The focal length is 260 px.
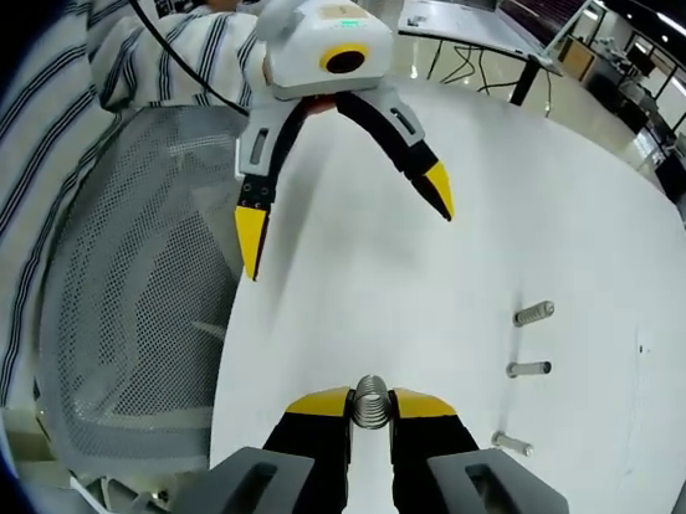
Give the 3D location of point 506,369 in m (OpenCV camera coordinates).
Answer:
(0.162, 0.111, 0.208)

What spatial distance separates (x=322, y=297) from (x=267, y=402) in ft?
0.38

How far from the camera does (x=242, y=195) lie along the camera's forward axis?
158 millimetres

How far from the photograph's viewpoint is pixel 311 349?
0.23 metres

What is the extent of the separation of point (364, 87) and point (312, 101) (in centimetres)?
4.0

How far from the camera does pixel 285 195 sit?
30.5cm

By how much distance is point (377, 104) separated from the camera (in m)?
0.17

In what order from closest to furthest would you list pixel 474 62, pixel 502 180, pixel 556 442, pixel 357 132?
pixel 556 442
pixel 502 180
pixel 357 132
pixel 474 62

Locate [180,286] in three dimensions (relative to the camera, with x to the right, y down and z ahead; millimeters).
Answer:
(-167, 27, 233)

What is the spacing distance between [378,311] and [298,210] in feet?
0.47

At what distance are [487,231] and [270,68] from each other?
27.2 centimetres

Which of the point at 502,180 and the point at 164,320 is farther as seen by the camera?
the point at 502,180

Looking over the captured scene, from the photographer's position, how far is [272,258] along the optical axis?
10.66 inches

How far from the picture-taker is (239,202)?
0.16m

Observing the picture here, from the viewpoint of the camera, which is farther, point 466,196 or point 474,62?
point 474,62

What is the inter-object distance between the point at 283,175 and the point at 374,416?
0.969 ft

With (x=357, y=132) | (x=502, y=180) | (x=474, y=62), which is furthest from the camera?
(x=474, y=62)

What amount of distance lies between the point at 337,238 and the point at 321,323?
90mm

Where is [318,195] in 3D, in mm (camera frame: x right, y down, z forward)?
(-29, -72, 301)

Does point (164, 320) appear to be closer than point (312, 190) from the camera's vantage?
Yes

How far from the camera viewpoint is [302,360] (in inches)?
8.91

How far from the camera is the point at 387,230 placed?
0.28 metres

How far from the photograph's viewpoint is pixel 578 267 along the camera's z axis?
0.811 ft
